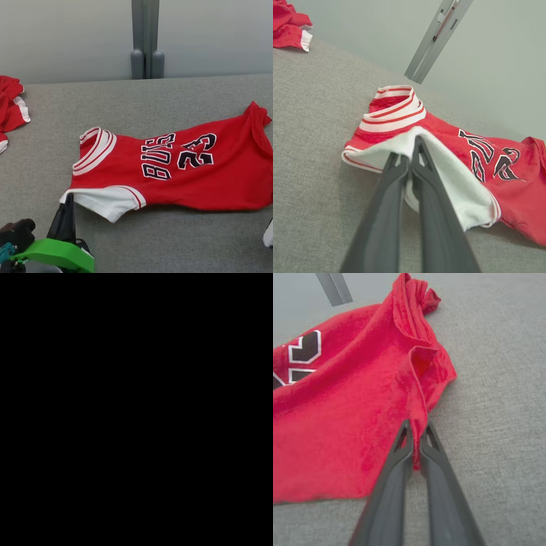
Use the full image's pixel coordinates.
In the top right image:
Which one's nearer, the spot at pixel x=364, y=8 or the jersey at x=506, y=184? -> The jersey at x=506, y=184.
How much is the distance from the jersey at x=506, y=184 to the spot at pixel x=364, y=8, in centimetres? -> 64 centimetres.
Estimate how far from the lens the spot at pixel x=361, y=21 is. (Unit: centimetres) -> 62 centimetres.
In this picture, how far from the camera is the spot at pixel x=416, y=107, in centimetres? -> 25 centimetres.
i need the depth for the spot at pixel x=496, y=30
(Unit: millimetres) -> 644 millimetres.
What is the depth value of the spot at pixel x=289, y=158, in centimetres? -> 18 centimetres.
